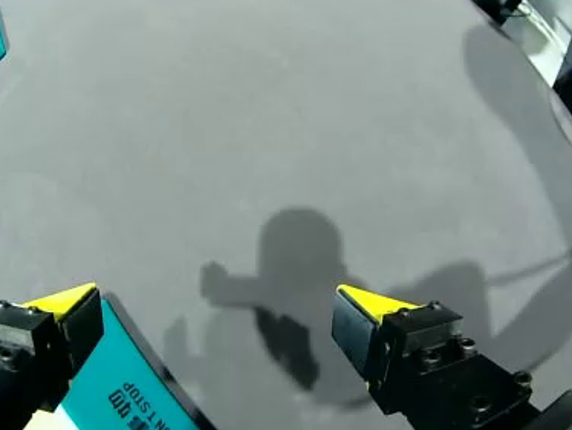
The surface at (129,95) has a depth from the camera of 12.0in.
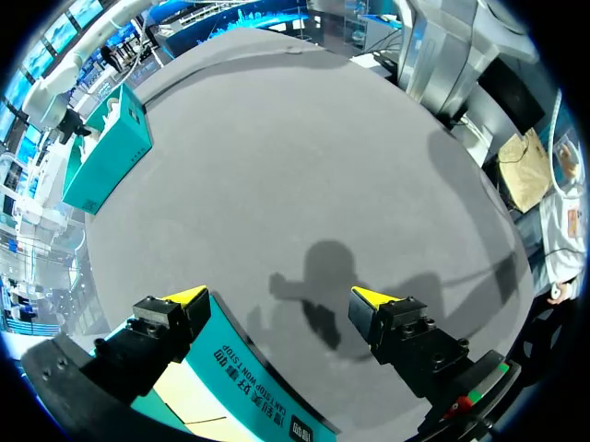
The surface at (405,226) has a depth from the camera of 10.9in.
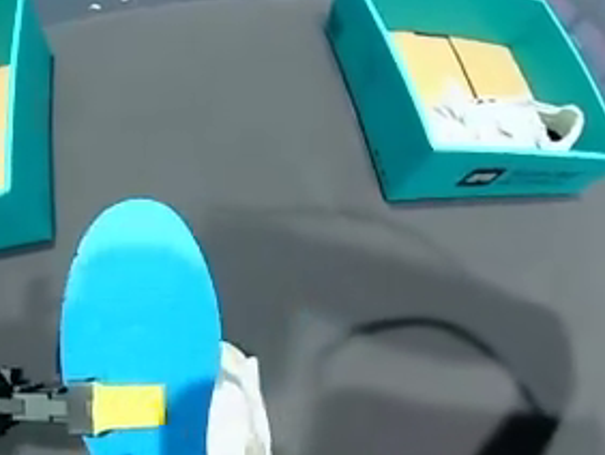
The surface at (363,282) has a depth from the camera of 21.0in.
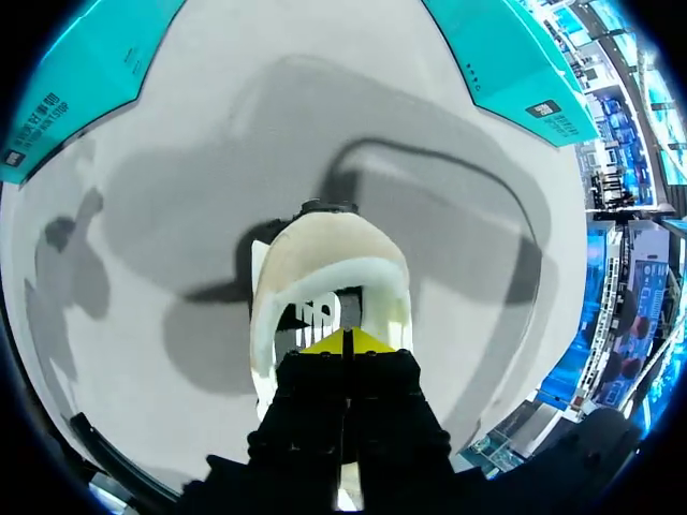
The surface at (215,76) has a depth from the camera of 5.6in.
